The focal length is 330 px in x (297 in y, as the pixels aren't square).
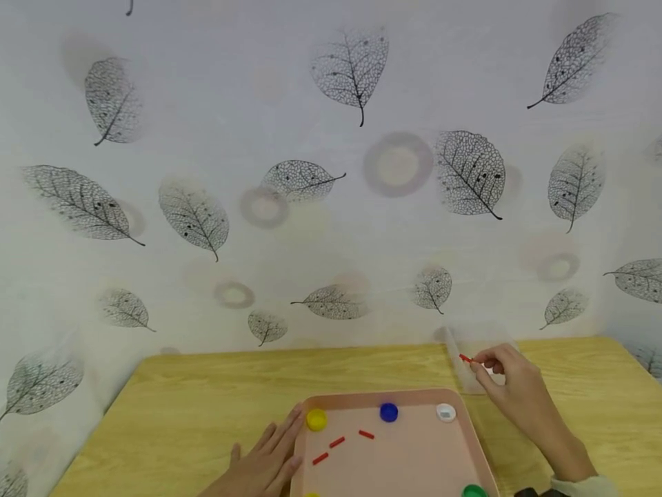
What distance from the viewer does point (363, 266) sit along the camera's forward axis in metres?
0.56

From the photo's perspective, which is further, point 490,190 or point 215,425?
point 215,425

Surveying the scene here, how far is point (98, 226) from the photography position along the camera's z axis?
0.54 metres

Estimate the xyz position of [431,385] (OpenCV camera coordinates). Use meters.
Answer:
(0.184, 0.277, 0.588)

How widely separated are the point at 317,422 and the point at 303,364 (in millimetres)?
140

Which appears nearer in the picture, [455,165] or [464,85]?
[464,85]

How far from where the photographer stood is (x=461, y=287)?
59.7cm

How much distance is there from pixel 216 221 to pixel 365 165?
0.25m

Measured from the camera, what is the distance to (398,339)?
67.4cm

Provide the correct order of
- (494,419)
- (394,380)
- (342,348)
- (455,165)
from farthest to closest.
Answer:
(342,348) > (394,380) > (494,419) > (455,165)

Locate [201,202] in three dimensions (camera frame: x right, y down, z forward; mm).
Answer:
(-192, -76, 494)

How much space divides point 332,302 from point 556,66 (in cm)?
50.5

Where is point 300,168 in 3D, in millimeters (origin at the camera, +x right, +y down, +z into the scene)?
(-43, -125, 462)

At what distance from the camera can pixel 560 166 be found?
1.524 ft

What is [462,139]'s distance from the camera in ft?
1.45

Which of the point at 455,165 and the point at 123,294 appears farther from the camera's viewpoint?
the point at 123,294

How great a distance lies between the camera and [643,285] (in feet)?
1.93

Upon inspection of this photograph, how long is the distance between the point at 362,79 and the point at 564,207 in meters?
0.38

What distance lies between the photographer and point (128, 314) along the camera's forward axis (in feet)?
2.12

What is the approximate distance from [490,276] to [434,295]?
10.5 cm

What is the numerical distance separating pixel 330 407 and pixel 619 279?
59.2cm

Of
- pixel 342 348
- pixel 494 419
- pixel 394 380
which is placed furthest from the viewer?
pixel 342 348

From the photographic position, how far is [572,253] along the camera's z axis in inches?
21.43
